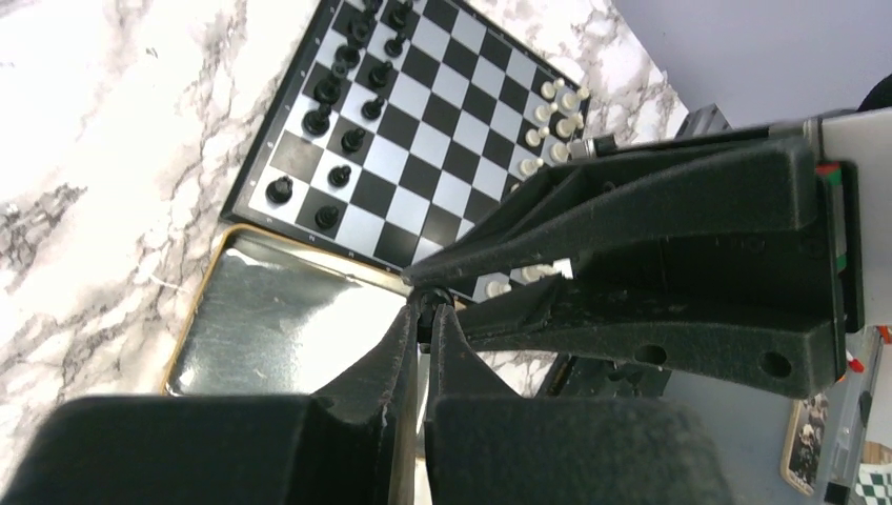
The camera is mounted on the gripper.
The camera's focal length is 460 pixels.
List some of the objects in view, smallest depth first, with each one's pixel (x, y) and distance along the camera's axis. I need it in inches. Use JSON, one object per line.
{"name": "chess board", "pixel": [425, 138], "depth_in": 15.4}
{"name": "white chess piece", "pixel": [532, 273], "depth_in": 16.5}
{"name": "white chess piece", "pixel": [570, 101], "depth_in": 18.7}

